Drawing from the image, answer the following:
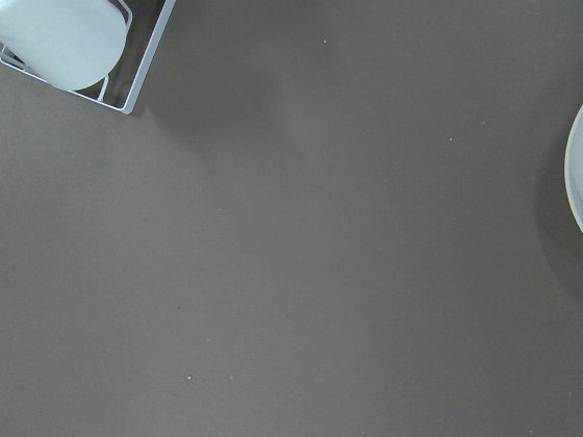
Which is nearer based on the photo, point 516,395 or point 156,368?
point 516,395

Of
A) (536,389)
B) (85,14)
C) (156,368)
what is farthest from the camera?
(156,368)

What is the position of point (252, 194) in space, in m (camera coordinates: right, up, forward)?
(-0.035, 0.022, 0.433)

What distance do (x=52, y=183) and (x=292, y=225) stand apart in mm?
228

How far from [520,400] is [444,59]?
29.5cm

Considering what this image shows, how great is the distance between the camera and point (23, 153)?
46.0 centimetres

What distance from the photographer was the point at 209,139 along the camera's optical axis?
43.9 cm

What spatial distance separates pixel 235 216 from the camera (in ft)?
1.42

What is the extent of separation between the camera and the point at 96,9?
1.095ft

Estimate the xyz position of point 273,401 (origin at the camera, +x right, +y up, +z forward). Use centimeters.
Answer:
(-1.6, -16.0, 42.4)

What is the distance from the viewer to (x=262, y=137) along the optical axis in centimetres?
43.3

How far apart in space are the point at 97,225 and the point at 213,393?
0.612 ft

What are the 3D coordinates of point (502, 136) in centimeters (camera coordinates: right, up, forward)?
(17.9, 6.9, 40.8)

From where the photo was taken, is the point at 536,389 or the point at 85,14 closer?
the point at 85,14

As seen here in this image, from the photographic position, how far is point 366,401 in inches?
16.32

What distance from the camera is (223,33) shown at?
1.444ft

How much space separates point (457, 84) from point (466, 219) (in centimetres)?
11.6

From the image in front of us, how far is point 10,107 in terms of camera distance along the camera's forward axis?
46.3 centimetres

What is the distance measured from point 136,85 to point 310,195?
7.42 inches

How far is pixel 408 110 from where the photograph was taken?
418 millimetres

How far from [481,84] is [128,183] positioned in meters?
0.32

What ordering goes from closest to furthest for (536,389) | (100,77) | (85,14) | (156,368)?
(85,14)
(100,77)
(536,389)
(156,368)

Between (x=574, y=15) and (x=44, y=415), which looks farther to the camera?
(x=44, y=415)
